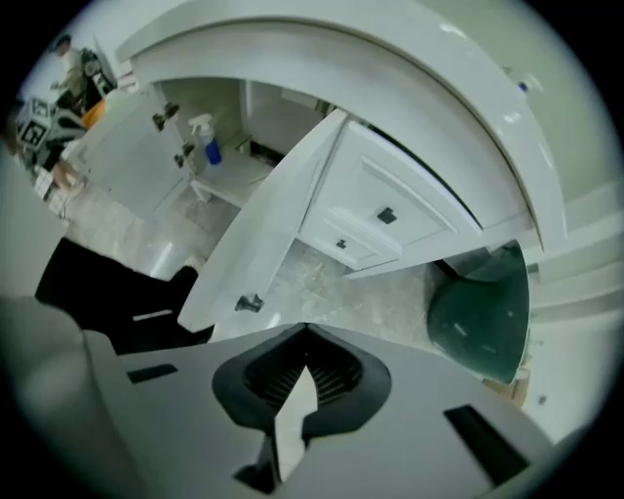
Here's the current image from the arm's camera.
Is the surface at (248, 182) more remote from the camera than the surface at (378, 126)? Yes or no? Yes.
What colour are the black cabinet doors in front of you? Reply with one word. White
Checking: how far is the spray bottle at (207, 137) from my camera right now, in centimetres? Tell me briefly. Seen from the camera, the spray bottle at (207, 137) lies at a depth of 41.1 centimetres.
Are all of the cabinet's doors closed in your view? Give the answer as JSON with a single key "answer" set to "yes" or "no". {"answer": "no"}
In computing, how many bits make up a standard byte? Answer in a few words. Eight bits
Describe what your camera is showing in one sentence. A fisheye view past a gripper shows a white cabinet with its doors open, a bottle inside it, a dark green object to the right and a person in the background at the upper left.
